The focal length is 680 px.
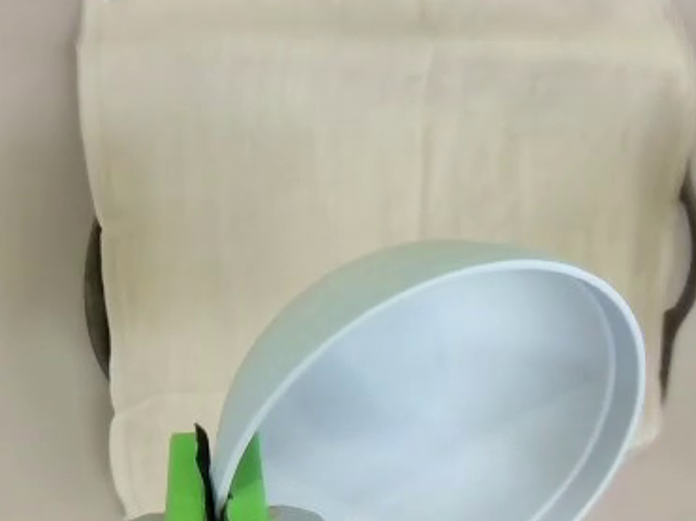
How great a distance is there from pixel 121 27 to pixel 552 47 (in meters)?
0.273

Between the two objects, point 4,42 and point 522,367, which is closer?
point 522,367

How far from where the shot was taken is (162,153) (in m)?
0.373

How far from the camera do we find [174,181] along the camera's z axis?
381 mm

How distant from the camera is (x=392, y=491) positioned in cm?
18.0

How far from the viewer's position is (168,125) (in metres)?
0.370

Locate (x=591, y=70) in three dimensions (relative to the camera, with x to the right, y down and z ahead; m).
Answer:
(0.167, -0.127, 0.432)

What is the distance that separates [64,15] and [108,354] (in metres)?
0.199

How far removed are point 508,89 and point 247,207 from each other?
18.3 centimetres

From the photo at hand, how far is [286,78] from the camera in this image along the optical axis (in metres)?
0.385

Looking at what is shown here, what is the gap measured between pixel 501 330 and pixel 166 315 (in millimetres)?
276

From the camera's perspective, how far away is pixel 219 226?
395 millimetres

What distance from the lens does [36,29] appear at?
1.149 feet

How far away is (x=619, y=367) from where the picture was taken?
0.537ft

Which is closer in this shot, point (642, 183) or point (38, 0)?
point (38, 0)

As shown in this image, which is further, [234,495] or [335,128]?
[335,128]

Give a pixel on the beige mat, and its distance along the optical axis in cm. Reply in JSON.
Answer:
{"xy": [379, 113], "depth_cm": 40.6}

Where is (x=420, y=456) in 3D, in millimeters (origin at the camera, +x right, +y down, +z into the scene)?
(20, 52, 178)
